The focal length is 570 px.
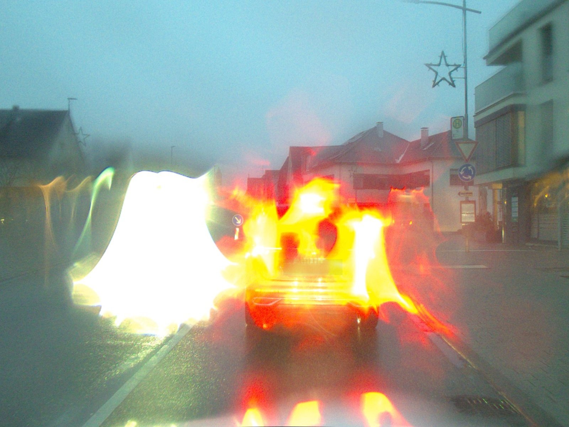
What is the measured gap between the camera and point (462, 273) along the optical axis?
1317 cm

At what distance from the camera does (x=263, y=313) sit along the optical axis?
7.00m

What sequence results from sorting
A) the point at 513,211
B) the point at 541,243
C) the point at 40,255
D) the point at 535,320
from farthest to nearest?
the point at 513,211
the point at 541,243
the point at 40,255
the point at 535,320

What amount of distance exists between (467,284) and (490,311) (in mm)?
2744

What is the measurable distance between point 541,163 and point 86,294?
20820 millimetres

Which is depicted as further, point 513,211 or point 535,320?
point 513,211

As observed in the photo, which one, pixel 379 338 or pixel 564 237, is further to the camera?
pixel 564 237

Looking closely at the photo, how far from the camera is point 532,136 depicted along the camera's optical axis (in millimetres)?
25483

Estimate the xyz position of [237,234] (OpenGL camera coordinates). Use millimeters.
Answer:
(-1832, -780, -22394)

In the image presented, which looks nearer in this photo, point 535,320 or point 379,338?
point 379,338

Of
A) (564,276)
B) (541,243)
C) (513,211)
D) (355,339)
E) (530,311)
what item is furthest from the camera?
(513,211)

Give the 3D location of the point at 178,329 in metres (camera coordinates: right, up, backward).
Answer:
(-1.37, -1.43, -7.43)

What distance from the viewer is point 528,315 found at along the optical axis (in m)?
8.24

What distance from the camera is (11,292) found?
10.3 meters

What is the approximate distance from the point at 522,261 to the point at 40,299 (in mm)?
11934

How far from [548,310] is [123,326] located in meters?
6.10

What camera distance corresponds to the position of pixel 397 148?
7063 centimetres

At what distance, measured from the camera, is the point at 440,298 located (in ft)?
33.3

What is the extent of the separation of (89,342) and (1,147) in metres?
62.2

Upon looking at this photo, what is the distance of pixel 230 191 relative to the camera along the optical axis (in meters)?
22.3

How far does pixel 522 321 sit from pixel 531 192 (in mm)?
19860

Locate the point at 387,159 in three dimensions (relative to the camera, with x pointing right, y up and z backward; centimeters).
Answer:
(1205, 597, -6728)

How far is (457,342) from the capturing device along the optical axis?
698 centimetres
